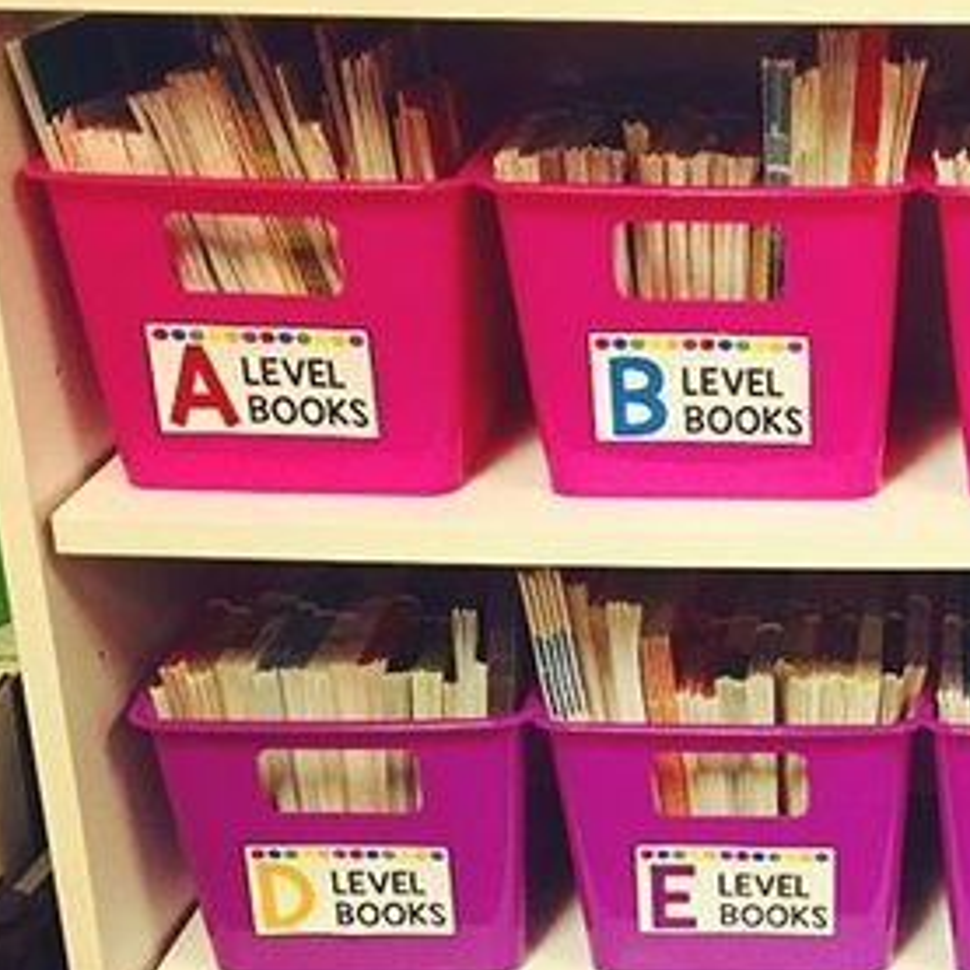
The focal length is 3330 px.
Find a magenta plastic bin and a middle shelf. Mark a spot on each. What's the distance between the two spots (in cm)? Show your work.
Magenta plastic bin: at (292, 351), depth ≈ 159.8 cm
Middle shelf: at (908, 527), depth ≈ 159.6 cm
Offset across the image ≈ 30.8 cm
Depth offset = 159.8 − 159.6 = 0.2 cm
Distance = √(offset across the image² + depth offset²) = √(30.8² + 0.2²) = 30.8 cm
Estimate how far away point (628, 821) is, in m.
1.675
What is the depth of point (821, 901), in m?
1.690
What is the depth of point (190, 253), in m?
1.584
